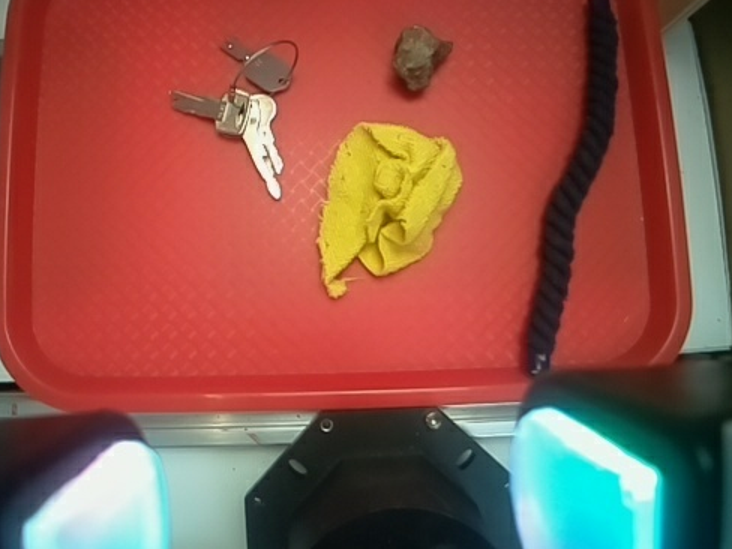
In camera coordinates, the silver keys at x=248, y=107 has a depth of 29.2 centimetres.
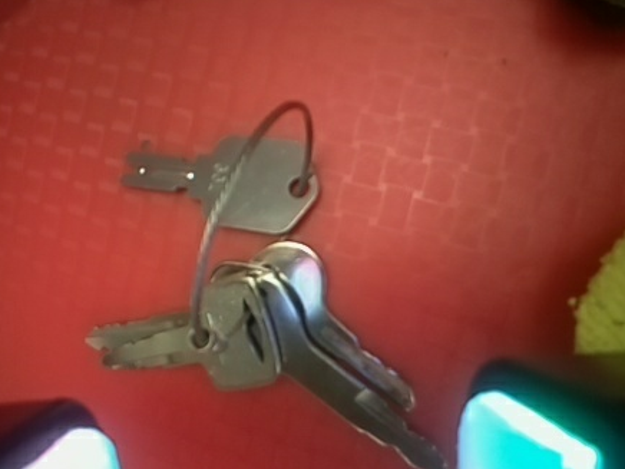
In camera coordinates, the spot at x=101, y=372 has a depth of 12.2 centimetres.
